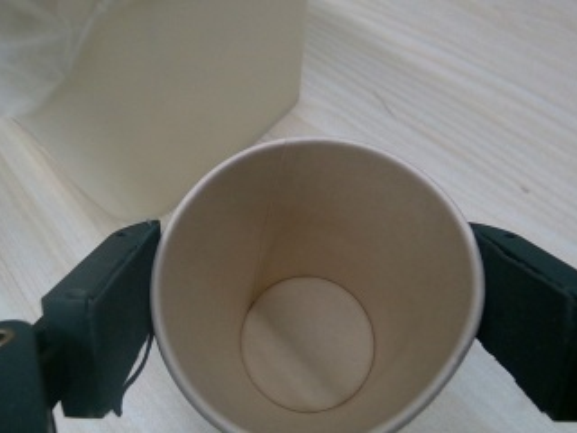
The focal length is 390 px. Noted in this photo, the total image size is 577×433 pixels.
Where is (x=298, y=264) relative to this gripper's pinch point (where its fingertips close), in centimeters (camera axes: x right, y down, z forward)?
(-0.1, 1.0, 4.2)

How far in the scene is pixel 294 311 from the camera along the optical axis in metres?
0.160

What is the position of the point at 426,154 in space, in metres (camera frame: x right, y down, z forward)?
(0.076, -0.034, 0.219)

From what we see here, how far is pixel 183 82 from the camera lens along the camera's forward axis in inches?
5.90

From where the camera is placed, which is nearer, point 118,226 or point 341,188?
point 341,188

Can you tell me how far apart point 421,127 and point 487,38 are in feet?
0.323

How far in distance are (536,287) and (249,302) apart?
10.8 centimetres

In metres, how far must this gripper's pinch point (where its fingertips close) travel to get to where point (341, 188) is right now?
0.021

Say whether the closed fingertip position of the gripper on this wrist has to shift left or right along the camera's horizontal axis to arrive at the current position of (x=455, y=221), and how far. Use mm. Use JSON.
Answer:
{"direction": "right", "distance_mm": 31}

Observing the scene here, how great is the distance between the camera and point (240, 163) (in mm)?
92

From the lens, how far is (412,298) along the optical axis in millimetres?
104

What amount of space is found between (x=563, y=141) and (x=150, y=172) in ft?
0.727

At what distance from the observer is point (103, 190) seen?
0.173 m

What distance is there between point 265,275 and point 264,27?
0.106 m

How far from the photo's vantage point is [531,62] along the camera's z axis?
25.7cm

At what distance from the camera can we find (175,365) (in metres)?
0.072

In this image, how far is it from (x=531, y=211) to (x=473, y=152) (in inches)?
1.69

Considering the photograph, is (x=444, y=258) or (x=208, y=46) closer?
(x=444, y=258)

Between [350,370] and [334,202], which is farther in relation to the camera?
[350,370]

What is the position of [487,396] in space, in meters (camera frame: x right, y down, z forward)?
(0.079, 0.071, 0.158)

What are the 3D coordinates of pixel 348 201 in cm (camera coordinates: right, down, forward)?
(1.6, -0.4, 10.6)

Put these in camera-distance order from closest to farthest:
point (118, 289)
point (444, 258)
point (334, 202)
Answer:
1. point (118, 289)
2. point (444, 258)
3. point (334, 202)

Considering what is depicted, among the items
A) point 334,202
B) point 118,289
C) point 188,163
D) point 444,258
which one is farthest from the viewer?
point 188,163

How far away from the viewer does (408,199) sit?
0.094m

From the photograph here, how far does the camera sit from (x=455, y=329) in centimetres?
7.9

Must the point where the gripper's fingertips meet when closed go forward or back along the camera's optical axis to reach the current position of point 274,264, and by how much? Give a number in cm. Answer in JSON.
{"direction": "forward", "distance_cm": 3.5}

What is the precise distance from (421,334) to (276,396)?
0.230 feet
